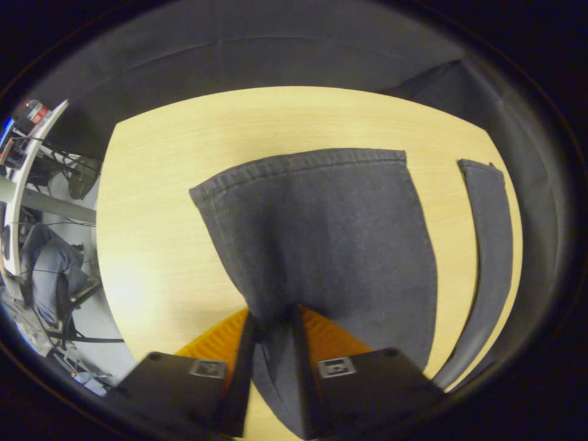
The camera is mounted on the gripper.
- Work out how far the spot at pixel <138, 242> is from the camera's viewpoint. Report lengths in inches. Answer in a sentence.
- Seen from the camera, the spot at pixel <138, 242> lies at a depth of 5.7 inches.
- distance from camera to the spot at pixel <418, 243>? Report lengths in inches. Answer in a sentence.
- The spot at pixel <418, 243> lies at roughly 7.1 inches from the camera.
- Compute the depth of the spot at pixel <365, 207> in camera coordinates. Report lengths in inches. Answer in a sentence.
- The spot at pixel <365, 207> appears at a camera distance of 6.9 inches.
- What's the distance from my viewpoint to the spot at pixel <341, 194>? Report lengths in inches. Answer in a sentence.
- Measured from the camera, the spot at pixel <341, 194> is 6.9 inches away.
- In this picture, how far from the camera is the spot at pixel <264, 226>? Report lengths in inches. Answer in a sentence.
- In camera coordinates, the spot at pixel <264, 226> has a depth of 6.1 inches.
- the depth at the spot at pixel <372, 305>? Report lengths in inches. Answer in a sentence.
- The range from the camera to the spot at pixel <372, 305> is 6.2 inches.
